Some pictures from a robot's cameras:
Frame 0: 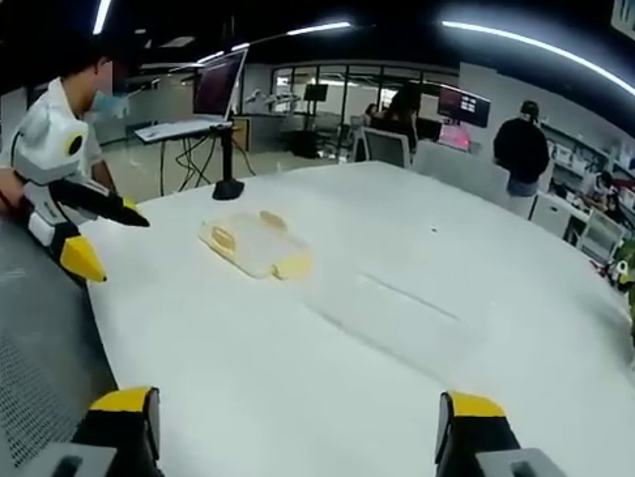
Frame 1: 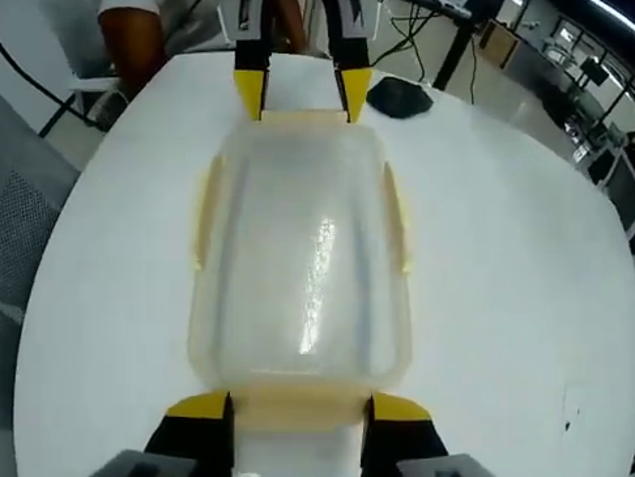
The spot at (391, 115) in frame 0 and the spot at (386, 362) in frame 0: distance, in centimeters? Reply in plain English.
Around 199.9cm.

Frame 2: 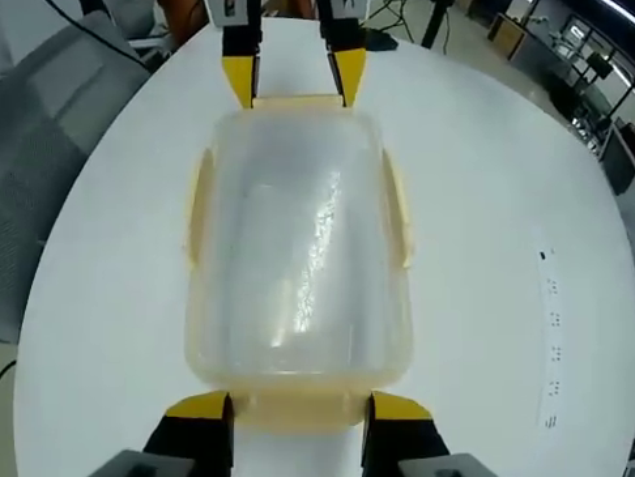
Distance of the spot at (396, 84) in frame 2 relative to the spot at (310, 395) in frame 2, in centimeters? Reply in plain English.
Looks like 43.1cm.

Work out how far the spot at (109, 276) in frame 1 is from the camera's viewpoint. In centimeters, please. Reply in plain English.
The spot at (109, 276) in frame 1 sits about 17.3cm away.

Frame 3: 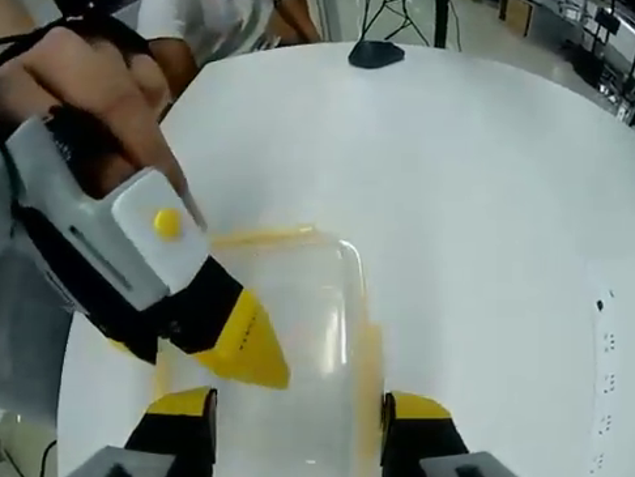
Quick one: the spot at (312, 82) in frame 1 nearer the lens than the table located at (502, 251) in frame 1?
No

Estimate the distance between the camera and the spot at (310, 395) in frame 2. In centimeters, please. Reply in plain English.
About 10.0cm from the camera.

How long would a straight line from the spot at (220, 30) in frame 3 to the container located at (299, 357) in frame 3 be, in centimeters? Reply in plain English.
81.2cm or so.

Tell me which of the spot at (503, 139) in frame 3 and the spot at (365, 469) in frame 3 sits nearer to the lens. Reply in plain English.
It looks like the spot at (365, 469) in frame 3 is nearer.

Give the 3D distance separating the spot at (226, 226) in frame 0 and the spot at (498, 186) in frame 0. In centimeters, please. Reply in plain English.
I get 106.6cm.

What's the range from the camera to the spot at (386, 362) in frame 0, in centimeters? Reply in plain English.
24.4cm or so.

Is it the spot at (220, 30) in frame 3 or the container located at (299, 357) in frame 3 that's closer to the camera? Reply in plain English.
That's the container located at (299, 357) in frame 3.

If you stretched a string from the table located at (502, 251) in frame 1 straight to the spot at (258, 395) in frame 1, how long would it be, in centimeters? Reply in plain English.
Looks like 27.5cm.

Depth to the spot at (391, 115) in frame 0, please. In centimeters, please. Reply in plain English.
It's 187.5cm away.

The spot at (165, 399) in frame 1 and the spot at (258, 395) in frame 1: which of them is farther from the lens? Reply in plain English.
The spot at (165, 399) in frame 1.

